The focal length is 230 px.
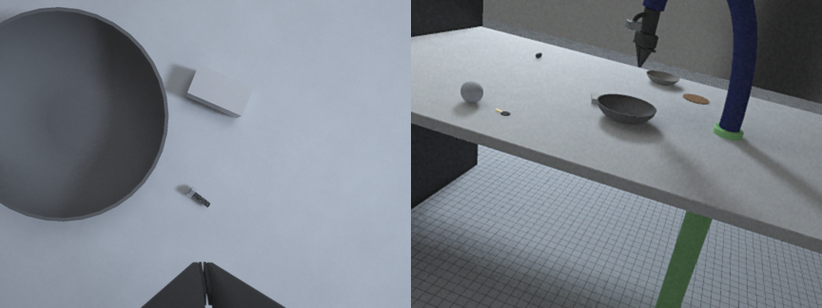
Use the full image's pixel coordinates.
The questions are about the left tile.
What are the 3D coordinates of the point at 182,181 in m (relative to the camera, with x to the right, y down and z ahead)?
(-0.025, 0.029, 0.233)

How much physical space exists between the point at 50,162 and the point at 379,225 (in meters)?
0.349

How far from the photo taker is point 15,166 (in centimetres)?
19.2

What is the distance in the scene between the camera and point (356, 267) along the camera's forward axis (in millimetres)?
261

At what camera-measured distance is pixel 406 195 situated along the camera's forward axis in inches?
10.49

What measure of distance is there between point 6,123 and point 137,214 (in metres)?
0.149

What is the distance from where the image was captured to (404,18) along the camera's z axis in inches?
10.26

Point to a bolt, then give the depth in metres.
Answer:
[197, 197], 0.228 metres

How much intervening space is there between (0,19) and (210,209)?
0.281 meters

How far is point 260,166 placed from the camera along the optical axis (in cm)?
24.3

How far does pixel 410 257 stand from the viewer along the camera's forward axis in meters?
0.269

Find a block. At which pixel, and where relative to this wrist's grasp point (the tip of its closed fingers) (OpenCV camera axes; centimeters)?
[219, 92], offset (1.4, -11.4, 10.6)

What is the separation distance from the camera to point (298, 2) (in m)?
0.244

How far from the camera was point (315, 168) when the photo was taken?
0.252 metres

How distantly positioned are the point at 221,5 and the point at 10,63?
20.8 centimetres

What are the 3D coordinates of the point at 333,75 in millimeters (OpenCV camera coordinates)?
(133, -82, 252)

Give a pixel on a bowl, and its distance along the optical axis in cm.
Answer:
[59, 114], 21.0 cm
